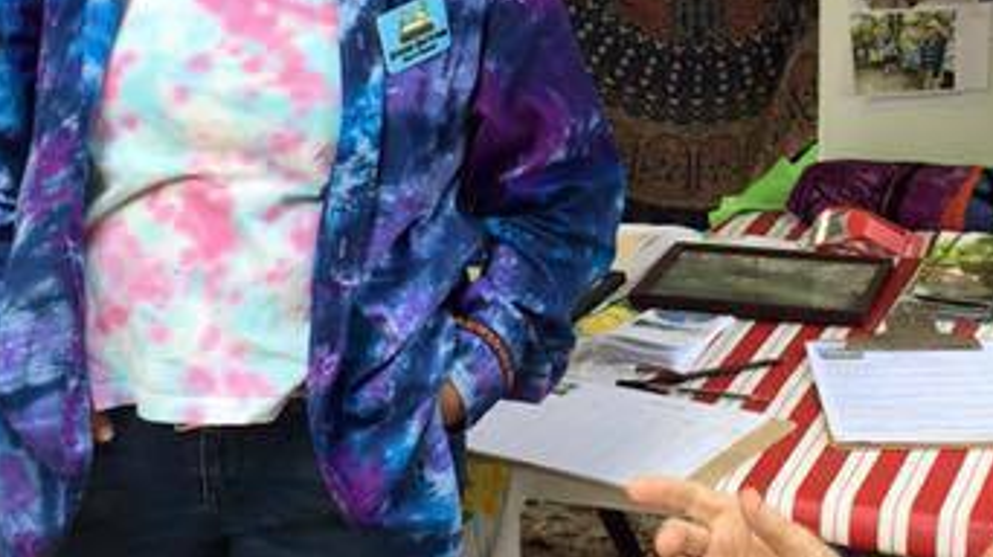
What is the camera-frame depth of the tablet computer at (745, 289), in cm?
280.9
